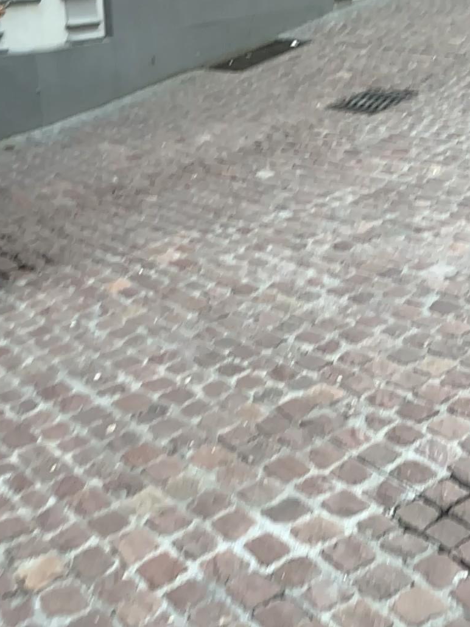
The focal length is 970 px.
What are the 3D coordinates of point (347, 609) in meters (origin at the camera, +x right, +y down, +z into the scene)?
(0.23, 0.61, 1.99)

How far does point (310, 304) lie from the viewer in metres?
3.40

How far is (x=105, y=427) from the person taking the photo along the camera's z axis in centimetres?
282

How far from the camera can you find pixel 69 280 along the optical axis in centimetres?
399

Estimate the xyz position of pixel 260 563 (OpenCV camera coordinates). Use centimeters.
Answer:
(6, 56, 216)

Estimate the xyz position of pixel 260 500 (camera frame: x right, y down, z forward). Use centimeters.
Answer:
(6, 46, 238)

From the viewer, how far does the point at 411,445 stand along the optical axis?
252cm

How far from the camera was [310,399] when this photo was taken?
2.80 meters

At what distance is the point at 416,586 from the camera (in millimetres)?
2033

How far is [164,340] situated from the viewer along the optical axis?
332cm

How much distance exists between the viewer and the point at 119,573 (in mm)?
2198

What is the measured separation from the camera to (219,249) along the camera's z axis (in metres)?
4.05
